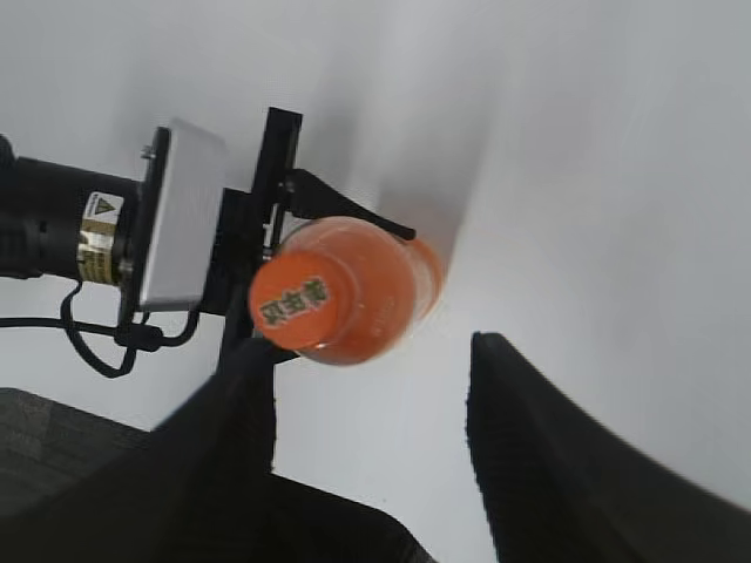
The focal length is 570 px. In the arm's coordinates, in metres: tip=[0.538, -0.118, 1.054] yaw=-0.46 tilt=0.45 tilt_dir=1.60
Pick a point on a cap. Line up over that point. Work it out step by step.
Cap: at (303, 303)
Going straight down, the gripper lands at: (455, 283)
Error right in the image ≈ -0.031 m
Error up in the image ≈ 0.010 m, after correcting for the viewing angle (in raw pixels, the point is below the landing spot)
Image right, in the arm's axes = (cos(yaw), sin(yaw)) = (cos(-0.46), sin(-0.46)) = (0.896, -0.444)
Image up, in the arm's axes = (-sin(yaw), cos(yaw)) = (0.444, 0.896)
Move = error right * image right + error up * image up = -0.031 * (0.896, -0.444) + 0.010 * (0.444, 0.896) = (-0.023, 0.023) m
New position = tip + move = (0.538, -0.118) + (-0.023, 0.023) = (0.515, -0.095) m
Length of the move = sqrt((-0.023)^2 + 0.023^2) = 0.033 m
Lined up already (within 0.02 m)? 0.033 >= 0.02, so no
